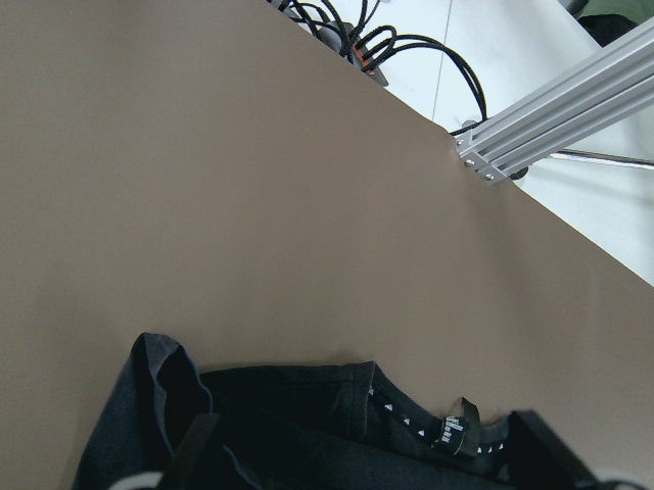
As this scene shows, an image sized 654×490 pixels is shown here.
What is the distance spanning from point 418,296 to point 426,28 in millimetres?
494

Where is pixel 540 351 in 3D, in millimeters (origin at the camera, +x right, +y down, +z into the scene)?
(227, 111, 508)

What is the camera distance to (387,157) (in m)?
0.477

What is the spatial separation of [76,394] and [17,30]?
0.247 m

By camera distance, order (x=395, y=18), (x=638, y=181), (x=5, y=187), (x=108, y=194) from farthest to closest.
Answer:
(x=638, y=181), (x=395, y=18), (x=108, y=194), (x=5, y=187)

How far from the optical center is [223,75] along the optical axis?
401 millimetres

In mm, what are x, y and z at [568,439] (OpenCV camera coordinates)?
(245, 195, 482)

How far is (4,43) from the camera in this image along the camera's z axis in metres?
0.313

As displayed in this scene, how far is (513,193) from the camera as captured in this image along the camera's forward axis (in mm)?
576

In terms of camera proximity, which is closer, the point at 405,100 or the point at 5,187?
the point at 5,187

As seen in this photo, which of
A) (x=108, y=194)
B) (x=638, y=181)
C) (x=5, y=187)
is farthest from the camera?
(x=638, y=181)

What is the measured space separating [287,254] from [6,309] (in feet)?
0.618

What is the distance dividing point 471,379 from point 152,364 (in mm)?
284

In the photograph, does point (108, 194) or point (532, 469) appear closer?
point (532, 469)

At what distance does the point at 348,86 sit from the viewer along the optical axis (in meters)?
0.479

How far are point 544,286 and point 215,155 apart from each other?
0.401 m

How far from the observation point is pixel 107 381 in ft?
0.922

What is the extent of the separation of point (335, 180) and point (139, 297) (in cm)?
20.3

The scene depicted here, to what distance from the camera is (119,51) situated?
14.00 inches

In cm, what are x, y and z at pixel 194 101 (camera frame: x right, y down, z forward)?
(-10.5, -11.6, 37.7)

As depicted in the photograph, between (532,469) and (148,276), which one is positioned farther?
(148,276)

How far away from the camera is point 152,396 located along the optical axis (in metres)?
0.287

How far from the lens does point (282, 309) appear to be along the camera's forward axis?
35.9 cm
